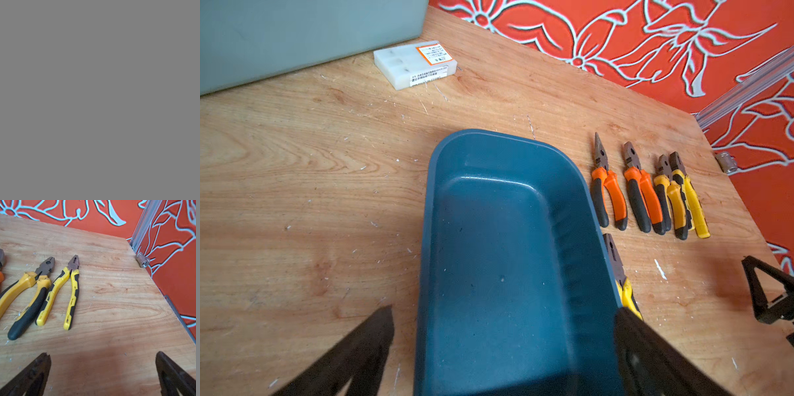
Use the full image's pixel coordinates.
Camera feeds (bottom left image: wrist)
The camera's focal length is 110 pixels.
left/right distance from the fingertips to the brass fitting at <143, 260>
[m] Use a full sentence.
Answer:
For the fingers to line up with the brass fitting at <143, 260>, the hand should shift 0.126 m to the right.
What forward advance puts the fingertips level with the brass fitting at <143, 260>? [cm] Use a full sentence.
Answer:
The brass fitting at <143, 260> lies ahead of the gripper tips, along the gripper axis, by 29.5 cm.
